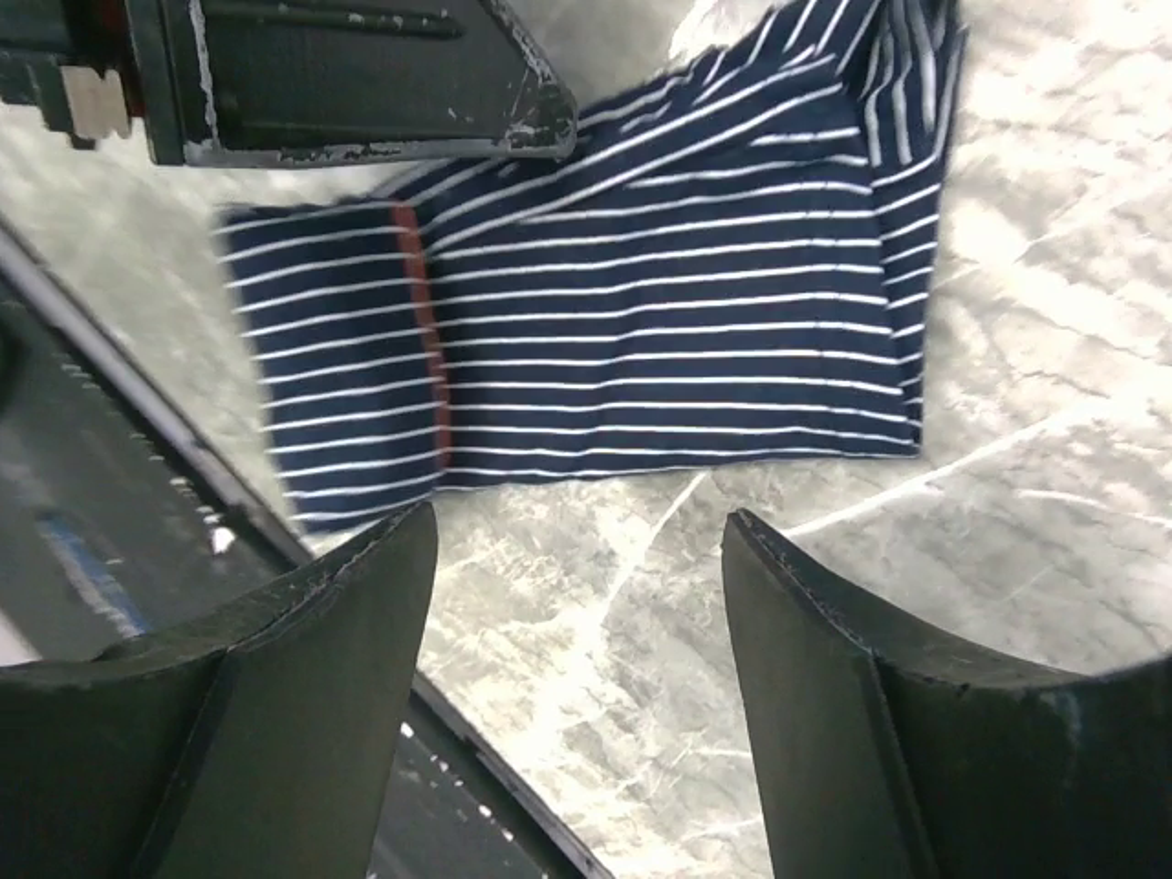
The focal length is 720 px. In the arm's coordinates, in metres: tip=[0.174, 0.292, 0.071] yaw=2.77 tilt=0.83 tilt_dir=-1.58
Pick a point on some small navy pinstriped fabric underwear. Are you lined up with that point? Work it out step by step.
Small navy pinstriped fabric underwear: at (698, 292)
Where the gripper would land if it went straight down: (658, 478)
Gap right in the picture ≈ 0.013 m
Gap up in the picture ≈ 0.050 m
Picture right, in the arm's axes = (cos(yaw), sin(yaw)) = (cos(2.77), sin(2.77)) = (-0.932, 0.363)
Picture up, in the arm's axes = (-sin(yaw), cos(yaw)) = (-0.363, -0.932)
Move = gap right × picture right + gap up × picture up = 0.013 × (-0.932, 0.363) + 0.050 × (-0.363, -0.932) = (-0.030, -0.042) m
Goal = tip + move = (0.174, 0.292) + (-0.030, -0.042) = (0.144, 0.250) m
Length of the move = √((-0.030)² + (-0.042)²) = 0.052 m
Lined up (within 0.02 m)? 0.052 ≥ 0.02, so no
